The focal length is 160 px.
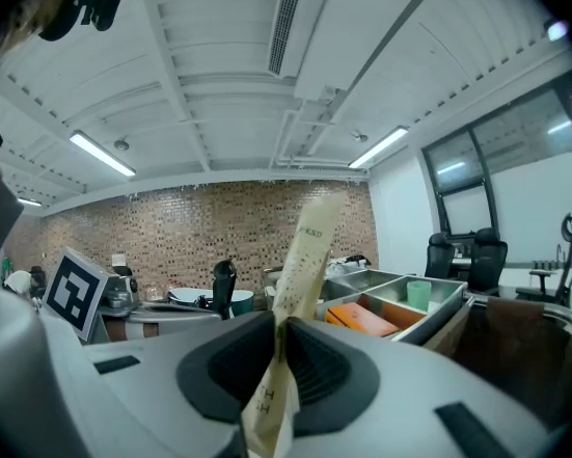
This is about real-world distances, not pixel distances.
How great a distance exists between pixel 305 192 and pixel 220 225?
1.68 metres

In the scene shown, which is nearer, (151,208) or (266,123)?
(266,123)

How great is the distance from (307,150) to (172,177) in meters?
2.38

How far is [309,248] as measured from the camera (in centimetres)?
11.9

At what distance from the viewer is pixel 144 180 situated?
7.081ft

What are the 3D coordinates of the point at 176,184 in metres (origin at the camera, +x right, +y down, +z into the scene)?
(-1.874, -0.786, 2.299)

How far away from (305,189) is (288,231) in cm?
88.4

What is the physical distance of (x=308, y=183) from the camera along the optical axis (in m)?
2.98

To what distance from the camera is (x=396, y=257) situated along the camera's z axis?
2.68 m

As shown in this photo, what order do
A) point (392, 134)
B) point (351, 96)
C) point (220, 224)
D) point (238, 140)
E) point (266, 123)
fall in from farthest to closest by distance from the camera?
point (220, 224), point (238, 140), point (266, 123), point (392, 134), point (351, 96)

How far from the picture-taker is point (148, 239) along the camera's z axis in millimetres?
2182

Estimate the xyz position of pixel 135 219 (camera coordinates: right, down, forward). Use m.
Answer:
(-2.726, -0.190, 2.138)

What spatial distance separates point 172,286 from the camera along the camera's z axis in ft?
7.22

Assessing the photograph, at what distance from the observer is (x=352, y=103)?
5.180 ft

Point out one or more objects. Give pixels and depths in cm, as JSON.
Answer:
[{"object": "long flat beige paper packet", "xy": [304, 261], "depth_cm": 11.5}]

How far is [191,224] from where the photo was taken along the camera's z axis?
94.49 inches

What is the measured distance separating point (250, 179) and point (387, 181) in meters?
2.63

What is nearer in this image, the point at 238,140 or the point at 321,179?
the point at 238,140
